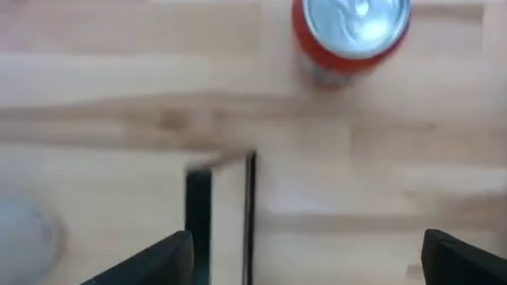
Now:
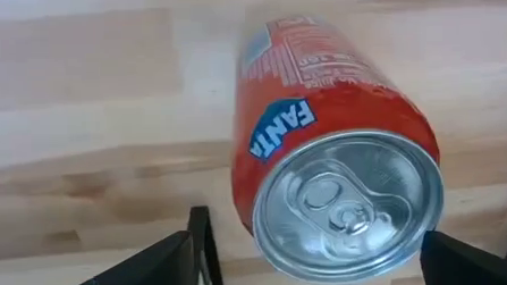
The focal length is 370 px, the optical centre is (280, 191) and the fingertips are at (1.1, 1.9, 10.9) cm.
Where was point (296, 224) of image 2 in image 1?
[328, 11]
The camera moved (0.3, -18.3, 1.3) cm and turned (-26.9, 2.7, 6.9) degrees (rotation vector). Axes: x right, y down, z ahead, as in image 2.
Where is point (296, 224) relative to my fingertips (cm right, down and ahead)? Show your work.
Same point in image 1: (328, 11)
Lens distortion: small
With the camera's turn undone = (328, 11) rotated by (26.9, -2.7, -6.9) degrees = (283, -302)
Disparity in y = -302 - 224 = -526 px
Pixels from centre = -302 - 191 = -493 px
Depth = (focal length * move down - pixels from centre * move ahead) / disparity = (370 * (-18.3) - (-493) * 1.3) / (-526) = (-6771 - (-640.9)) / (-526) = -6130.1 / (-526) = 11.7 cm
Right of the camera = (x - centre x) * depth / focal length = (296 - 280) * 11.7 / 370 = 0.5 cm
Down from the camera = (y - centre y) * depth / focal length = (224 - 191) * 11.7 / 370 = 1.0 cm
From the fingertips = (right, down, depth) - fingertips = (0.5, 1.0, 11.7) - (1.1, 1.9, 10.9) = (-0.6, -0.9, 0.8) cm
Between the fingers? maybe
